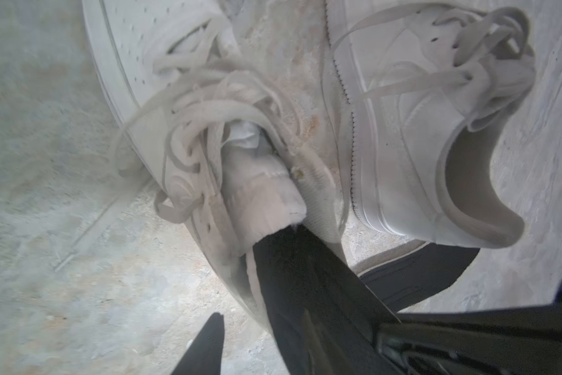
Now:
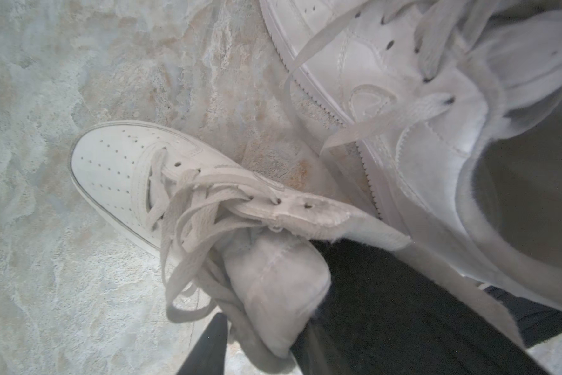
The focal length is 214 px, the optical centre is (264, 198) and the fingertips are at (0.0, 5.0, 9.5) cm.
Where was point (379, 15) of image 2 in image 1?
[433, 18]
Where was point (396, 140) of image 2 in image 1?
[415, 105]
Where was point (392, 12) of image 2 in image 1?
[443, 19]
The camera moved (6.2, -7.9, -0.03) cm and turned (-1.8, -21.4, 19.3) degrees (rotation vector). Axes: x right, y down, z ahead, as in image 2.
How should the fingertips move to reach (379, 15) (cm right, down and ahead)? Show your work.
Match in image 1: (433, 18)
Lens distortion: small
With the camera's turn undone = (433, 18) rotated by (1.8, 21.4, -19.3) degrees = (509, -164)
Disparity in y = -164 - 15 = -179 px
Pixels from centre = -164 - 198 = -362 px
Depth = (focal length * move down - pixels from centre * move ahead) / disparity = (214 * (-7.9) - (-362) * (-0.03)) / (-179) = (-1690.6 - 10.86) / (-179) = -1701.46 / (-179) = 9.5 cm
Right of the camera ≈ 5.1 cm
Down from the camera ≈ -7.6 cm
From the fingertips = (right, down, depth) - fingertips = (5.1, -7.6, 9.5) - (0.0, 5.0, 9.5) = (5.1, -12.6, 0.0) cm
Would the fingertips close on that exact spot? no
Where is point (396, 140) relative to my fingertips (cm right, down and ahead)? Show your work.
Match in image 1: (415, 105)
Lens distortion: small
With the camera's turn undone = (415, 105) rotated by (1.8, 21.4, -19.3) degrees = (521, -27)
Disparity in y = -27 - 140 = -167 px
Pixels from centre = -27 - 198 = -225 px
Depth = (focal length * move down - pixels from centre * move ahead) / disparity = (214 * (-7.9) - (-225) * (-0.03)) / (-167) = (-1690.6 - 6.75) / (-167) = -1697.35 / (-167) = 10.2 cm
Right of the camera ≈ 6.3 cm
Down from the camera ≈ -2.6 cm
From the fingertips = (right, down, depth) - fingertips = (6.3, -2.6, 10.2) - (0.0, 5.0, 9.5) = (6.3, -7.6, 0.7) cm
Would the fingertips close on that exact spot? no
